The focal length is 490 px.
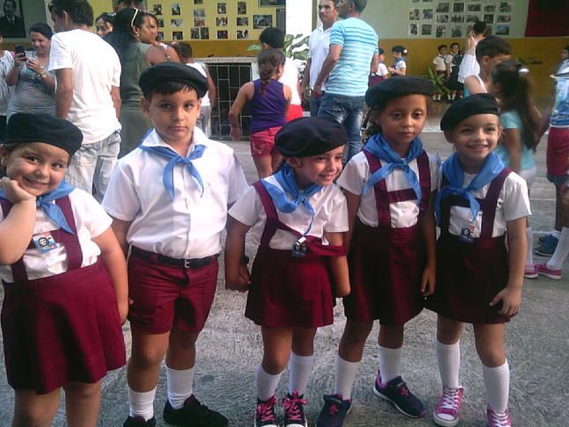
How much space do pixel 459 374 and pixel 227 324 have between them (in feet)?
4.54

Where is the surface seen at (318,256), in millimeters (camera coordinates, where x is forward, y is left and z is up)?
(2001, -137, -177)

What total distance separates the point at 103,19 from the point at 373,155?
5.17 metres

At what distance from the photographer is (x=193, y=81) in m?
1.86

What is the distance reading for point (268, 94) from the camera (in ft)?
15.2

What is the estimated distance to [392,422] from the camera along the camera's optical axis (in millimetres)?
2266

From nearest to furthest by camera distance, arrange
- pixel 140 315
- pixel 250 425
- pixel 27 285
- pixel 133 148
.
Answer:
pixel 27 285 < pixel 140 315 < pixel 250 425 < pixel 133 148

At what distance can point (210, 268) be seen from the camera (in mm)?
2008

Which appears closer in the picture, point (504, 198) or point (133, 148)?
point (504, 198)

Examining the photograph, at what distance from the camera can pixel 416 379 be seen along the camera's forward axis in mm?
2574

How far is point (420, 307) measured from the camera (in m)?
2.20

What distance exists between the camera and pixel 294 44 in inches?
374

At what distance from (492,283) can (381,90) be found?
0.92 metres

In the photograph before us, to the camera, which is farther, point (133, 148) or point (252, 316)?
point (133, 148)

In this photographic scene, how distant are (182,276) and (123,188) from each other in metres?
0.40

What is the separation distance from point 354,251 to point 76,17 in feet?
9.67

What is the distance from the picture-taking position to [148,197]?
1.86 m

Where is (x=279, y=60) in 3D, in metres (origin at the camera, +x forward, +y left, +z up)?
(4.49, 0.04, 1.40)

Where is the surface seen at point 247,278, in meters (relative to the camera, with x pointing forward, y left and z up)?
(2.06, 0.16, -0.27)

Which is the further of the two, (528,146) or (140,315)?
(528,146)

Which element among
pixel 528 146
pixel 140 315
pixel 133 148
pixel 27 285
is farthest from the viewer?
pixel 133 148

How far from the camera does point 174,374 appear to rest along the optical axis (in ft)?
6.98

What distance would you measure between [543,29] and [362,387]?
12.5 m
